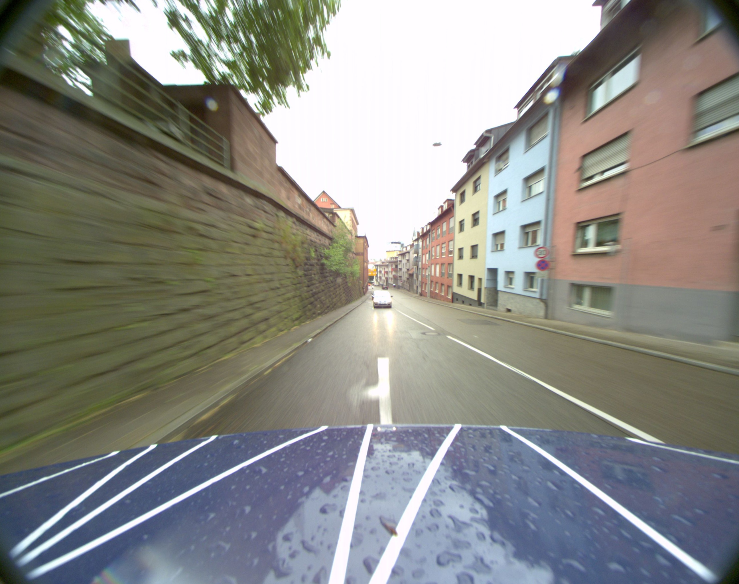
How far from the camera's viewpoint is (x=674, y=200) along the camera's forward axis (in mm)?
7536

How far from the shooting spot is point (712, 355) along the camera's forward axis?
251 inches

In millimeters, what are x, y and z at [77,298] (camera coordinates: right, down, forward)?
(-3560, 47, 3148)

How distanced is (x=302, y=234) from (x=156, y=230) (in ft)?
32.3

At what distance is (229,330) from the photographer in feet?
19.9

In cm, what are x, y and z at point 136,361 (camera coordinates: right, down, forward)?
(-336, 95, 371)

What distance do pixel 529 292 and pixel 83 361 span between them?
16882 mm

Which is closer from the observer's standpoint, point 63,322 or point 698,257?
point 63,322

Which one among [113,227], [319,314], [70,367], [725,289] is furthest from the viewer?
[319,314]

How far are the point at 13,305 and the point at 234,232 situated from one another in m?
4.75

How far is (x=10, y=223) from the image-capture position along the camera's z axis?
269cm

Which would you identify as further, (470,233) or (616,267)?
(470,233)

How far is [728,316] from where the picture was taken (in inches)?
251

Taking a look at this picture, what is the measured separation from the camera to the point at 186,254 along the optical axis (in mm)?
5110

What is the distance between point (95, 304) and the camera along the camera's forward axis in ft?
10.9

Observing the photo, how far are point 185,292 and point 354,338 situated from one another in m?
5.47

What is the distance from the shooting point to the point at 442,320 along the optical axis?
13.9 meters

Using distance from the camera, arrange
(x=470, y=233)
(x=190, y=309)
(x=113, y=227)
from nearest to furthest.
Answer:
1. (x=113, y=227)
2. (x=190, y=309)
3. (x=470, y=233)

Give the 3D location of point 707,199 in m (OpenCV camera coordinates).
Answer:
(8.78, -2.48, 6.77)

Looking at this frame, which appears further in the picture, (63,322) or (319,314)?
(319,314)

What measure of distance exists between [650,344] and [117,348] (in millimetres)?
12397

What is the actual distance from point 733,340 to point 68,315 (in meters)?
13.0

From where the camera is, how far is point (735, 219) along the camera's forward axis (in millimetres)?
6209
